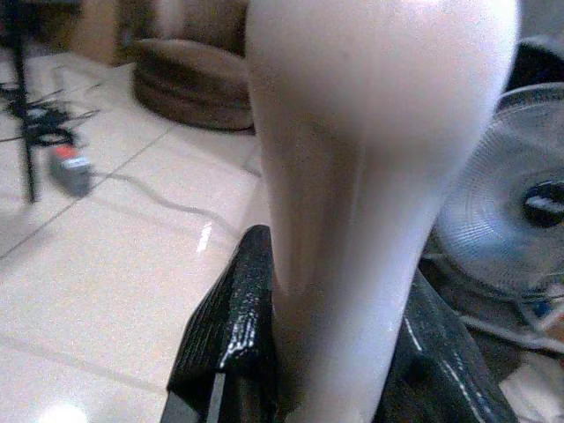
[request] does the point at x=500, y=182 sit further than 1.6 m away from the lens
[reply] No
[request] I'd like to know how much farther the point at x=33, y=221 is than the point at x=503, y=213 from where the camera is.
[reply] Roughly 0.278 m
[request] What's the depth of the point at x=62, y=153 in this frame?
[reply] Roughly 1.093 m
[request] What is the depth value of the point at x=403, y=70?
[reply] Roughly 0.048 m
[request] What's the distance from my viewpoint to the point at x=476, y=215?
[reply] Roughly 0.703 m
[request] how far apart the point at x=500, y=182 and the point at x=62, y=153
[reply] Roughly 1.179 m
